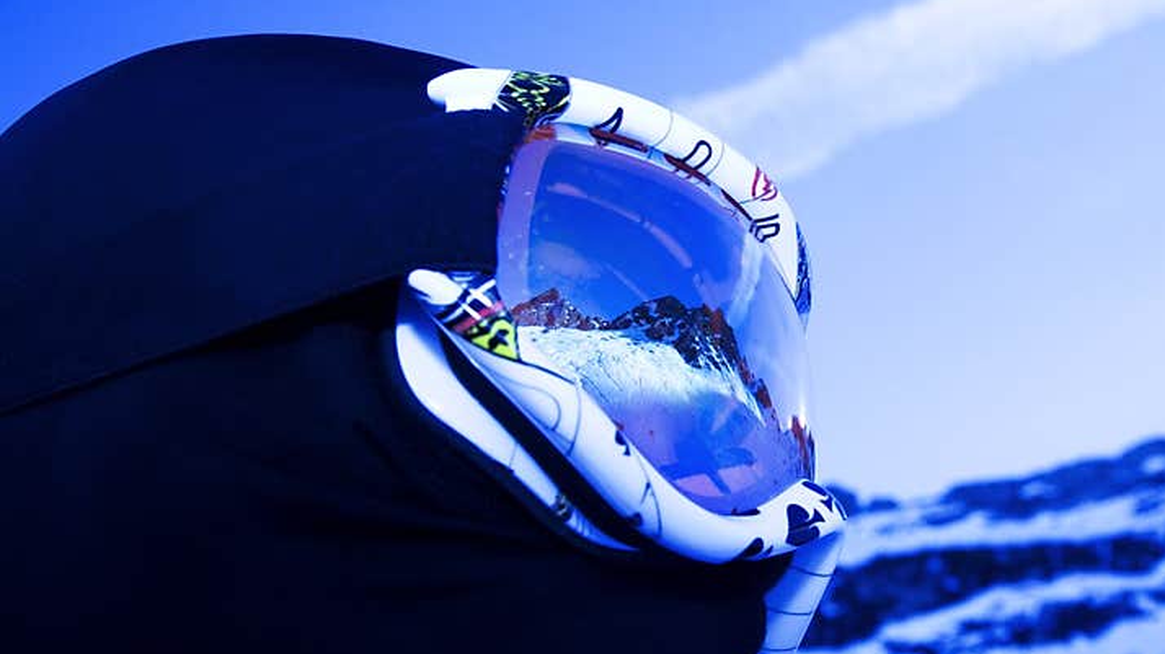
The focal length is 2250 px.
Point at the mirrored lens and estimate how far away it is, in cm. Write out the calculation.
Position in the image: (661, 315)
Endpoints: (524, 145), (788, 485)
Span in the image = √((788 - 524)² + (485 - 145)²) = 430 px
Real span ≈ 12.0 cm
Depth = focal length × real span / span in the image = 2250 × 12.0 / 430 = 62.8 cm
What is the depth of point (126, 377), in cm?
57.7
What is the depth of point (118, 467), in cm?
56.7
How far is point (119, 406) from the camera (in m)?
0.57
